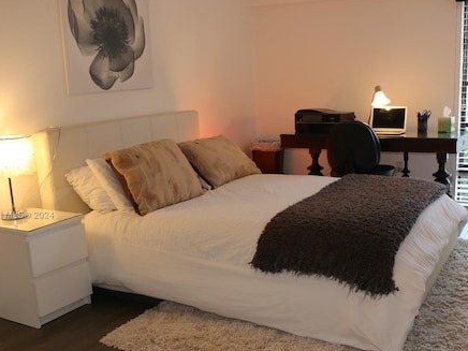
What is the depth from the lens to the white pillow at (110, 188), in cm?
354.5
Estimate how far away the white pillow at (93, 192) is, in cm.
363.3
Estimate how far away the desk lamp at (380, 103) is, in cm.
518.4
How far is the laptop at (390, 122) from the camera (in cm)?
508.0
